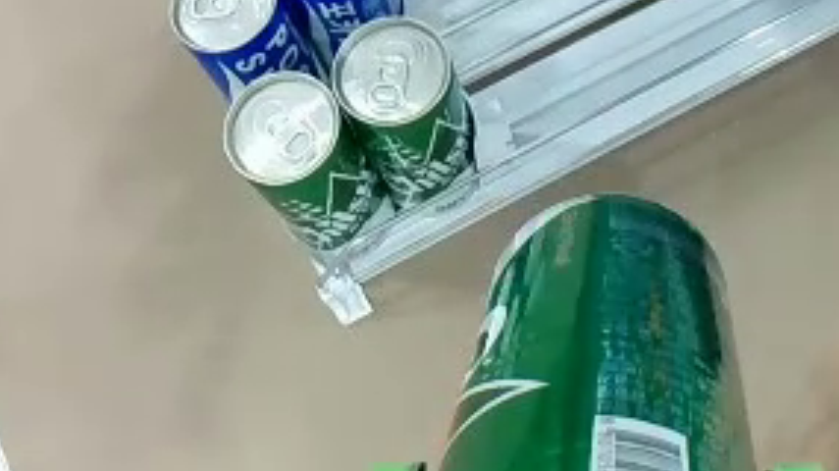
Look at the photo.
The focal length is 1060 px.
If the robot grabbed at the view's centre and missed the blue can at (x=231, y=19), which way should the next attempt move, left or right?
Left.
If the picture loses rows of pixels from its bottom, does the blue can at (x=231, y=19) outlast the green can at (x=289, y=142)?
Yes.
